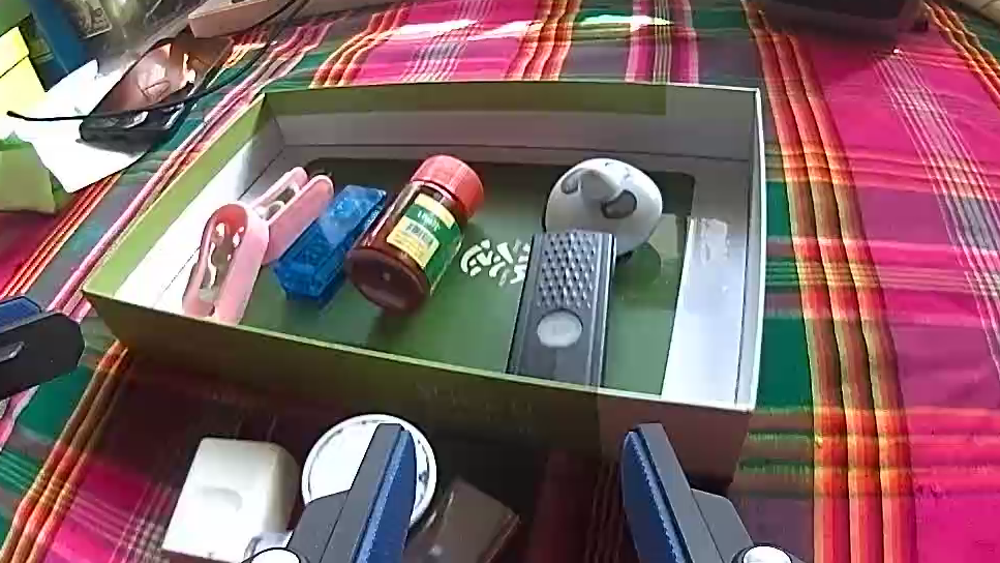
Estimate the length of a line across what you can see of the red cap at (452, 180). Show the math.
Real size ≈ 2.7 cm
Edge pixels: (425, 161), (482, 202)
Apparent size = sqrt((482 - 425)^2 + (202 - 161)^2) = 70 px
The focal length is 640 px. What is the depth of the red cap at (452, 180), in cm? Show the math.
Distance from the camera = focal length * real size / apparent size = 640 * 2.7 / 70 = 24.7 cm
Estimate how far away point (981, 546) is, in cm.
12.9
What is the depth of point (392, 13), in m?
0.446
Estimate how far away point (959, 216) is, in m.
0.217
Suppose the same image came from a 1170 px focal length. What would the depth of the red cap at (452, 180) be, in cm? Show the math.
Distance from the camera = focal length * real size / apparent size = 1170 * 2.7 / 70 = 45.1 cm
